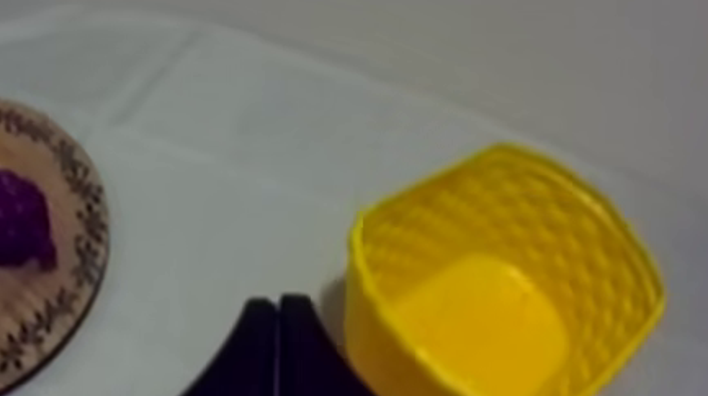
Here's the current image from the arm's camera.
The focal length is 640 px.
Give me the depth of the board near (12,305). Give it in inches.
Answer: 14.8 inches
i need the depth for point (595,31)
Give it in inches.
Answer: 22.5 inches
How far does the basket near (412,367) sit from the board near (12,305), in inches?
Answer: 10.4 inches
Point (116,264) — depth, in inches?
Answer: 16.9 inches
